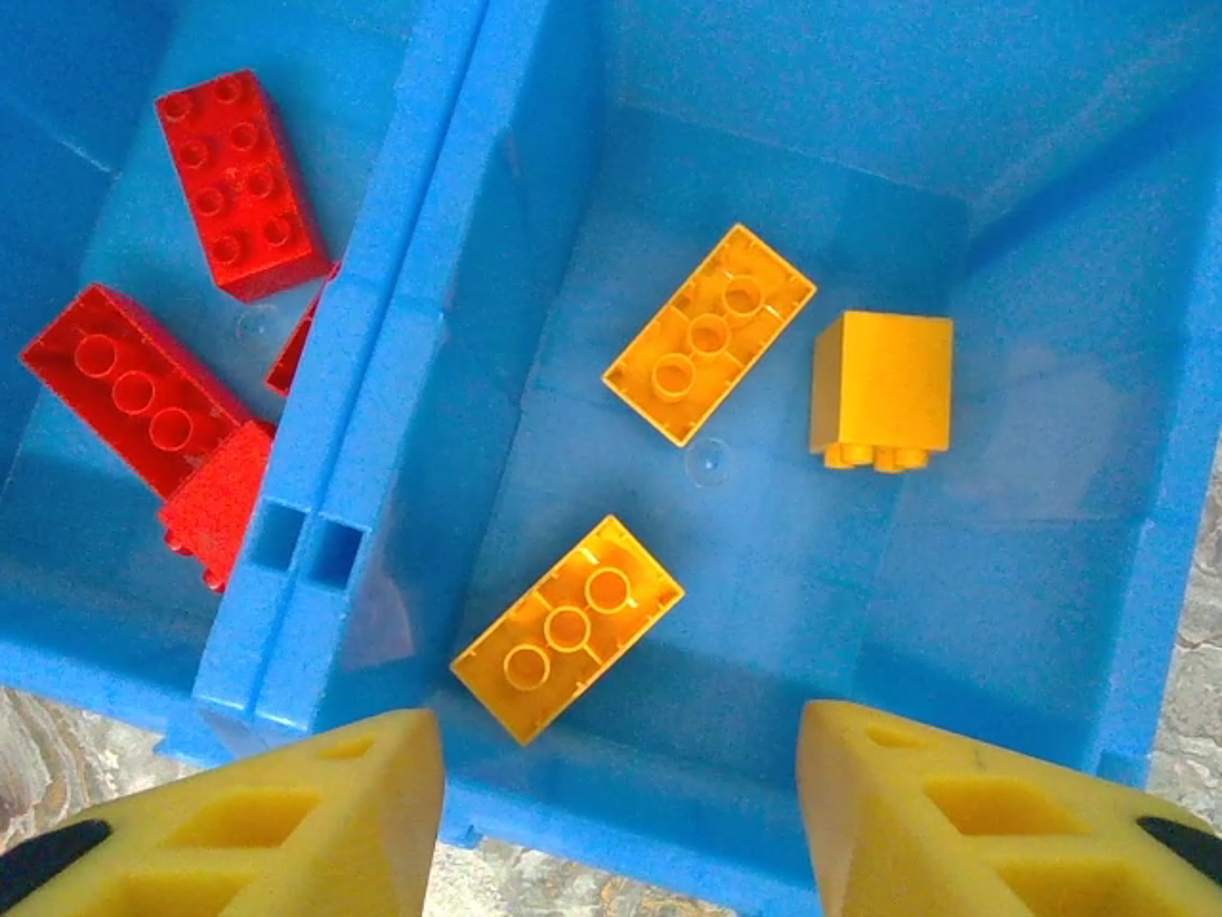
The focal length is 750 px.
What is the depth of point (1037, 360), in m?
0.184
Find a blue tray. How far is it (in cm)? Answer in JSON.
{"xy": [107, 616], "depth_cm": 22.3}
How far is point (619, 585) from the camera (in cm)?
21.5
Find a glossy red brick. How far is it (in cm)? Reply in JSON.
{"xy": [231, 153], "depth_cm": 23.0}
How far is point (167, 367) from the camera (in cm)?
22.8
